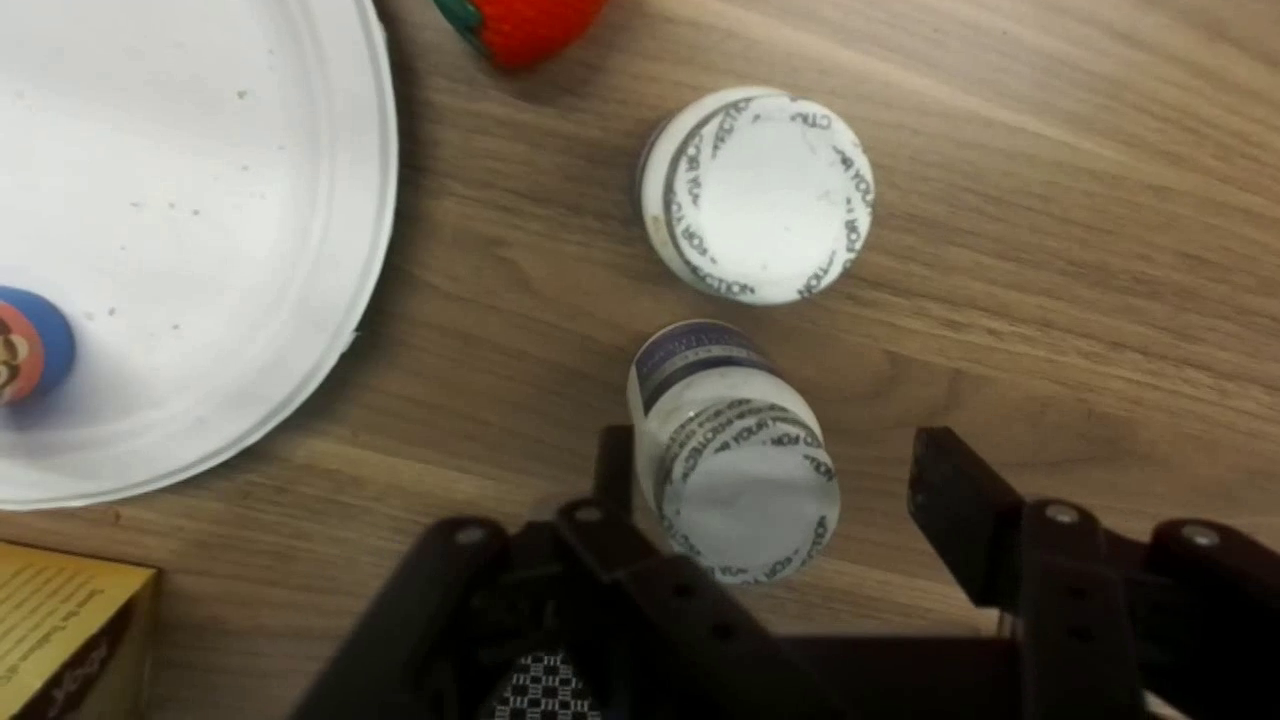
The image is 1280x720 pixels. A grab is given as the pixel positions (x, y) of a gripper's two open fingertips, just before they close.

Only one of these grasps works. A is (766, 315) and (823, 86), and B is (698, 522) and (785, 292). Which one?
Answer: A

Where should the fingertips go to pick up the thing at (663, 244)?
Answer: [[686, 323], [785, 53]]

